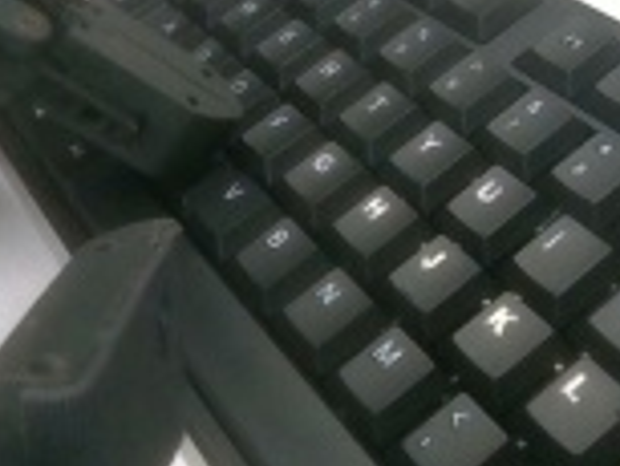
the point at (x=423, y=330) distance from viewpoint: 163 mm
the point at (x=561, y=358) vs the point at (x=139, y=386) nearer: the point at (x=139, y=386)
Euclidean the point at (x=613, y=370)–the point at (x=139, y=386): 95 mm
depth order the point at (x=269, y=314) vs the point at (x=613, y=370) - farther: the point at (x=269, y=314)
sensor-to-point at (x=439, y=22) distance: 215 mm
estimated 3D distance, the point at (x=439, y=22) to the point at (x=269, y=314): 87 mm
